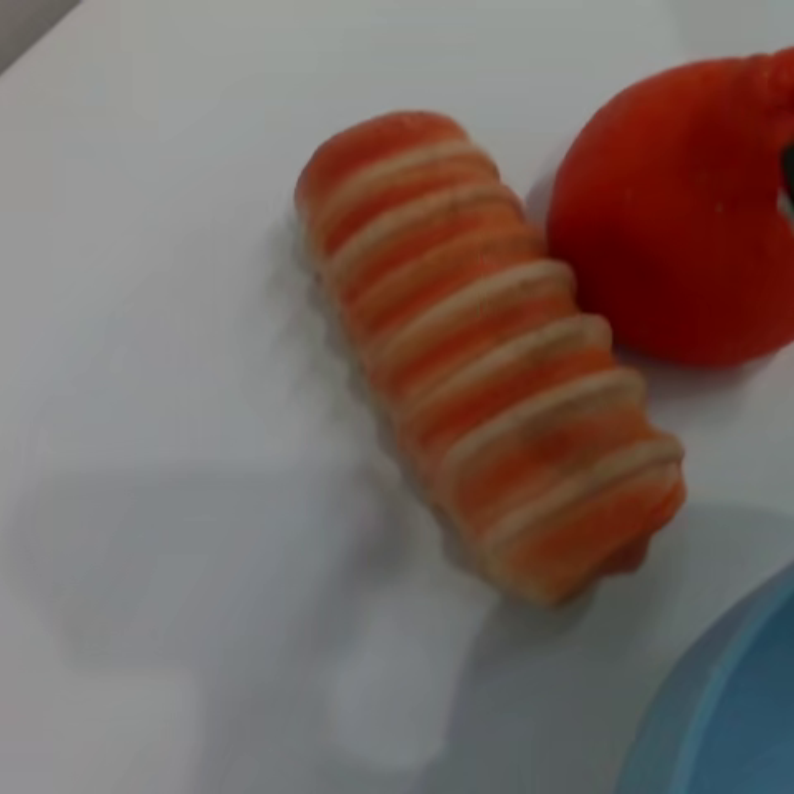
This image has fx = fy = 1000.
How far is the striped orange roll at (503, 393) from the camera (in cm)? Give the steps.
Real size ≈ 13.8 cm
Endpoints: (340, 133), (615, 572)
Size in the image = √((615 − 340)² + (572 − 133)²) = 518 px
Depth = focal length × real size ÷ size in the image = 1000 × 13.8 ÷ 518 = 26.6 cm
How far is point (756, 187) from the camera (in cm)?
24.5
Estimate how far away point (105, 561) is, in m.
0.266
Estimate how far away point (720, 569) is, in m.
0.264
